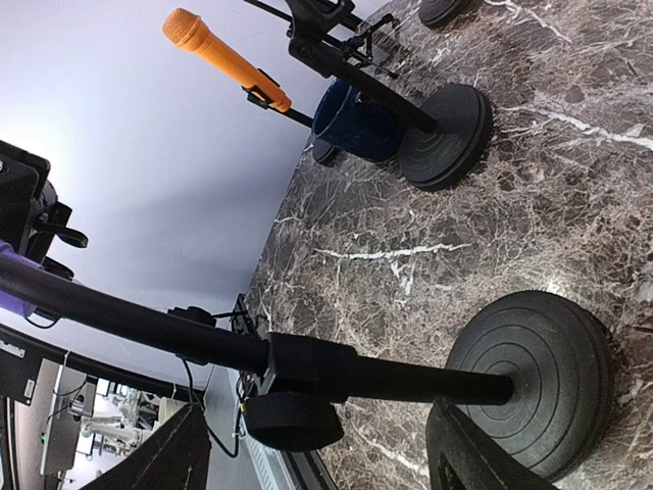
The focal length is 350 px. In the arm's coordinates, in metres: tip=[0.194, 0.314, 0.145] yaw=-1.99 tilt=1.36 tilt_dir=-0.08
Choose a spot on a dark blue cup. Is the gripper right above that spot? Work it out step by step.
Dark blue cup: pixel (359, 127)
Spot straight below the gripper: (508, 430)
Error right in the picture ~ -0.042 m
Error up in the picture ~ 0.306 m
Picture right, in the arm's axes = (cos(yaw), sin(yaw)) = (cos(-1.99), sin(-1.99)) = (-0.407, -0.913)
Picture up, in the arm's axes = (-sin(yaw), cos(yaw)) = (0.913, -0.407)
Move = error right * picture right + error up * picture up = -0.042 * (-0.407, -0.913) + 0.306 * (0.913, -0.407) = (0.296, -0.086) m
Goal = tip + move = (0.194, 0.314) + (0.296, -0.086) = (0.490, 0.228) m
Distance to move = sqrt(0.296**2 + (-0.086)**2) = 0.308 m
Lined up (within 0.02 m)? 0.308 >= 0.02, so no
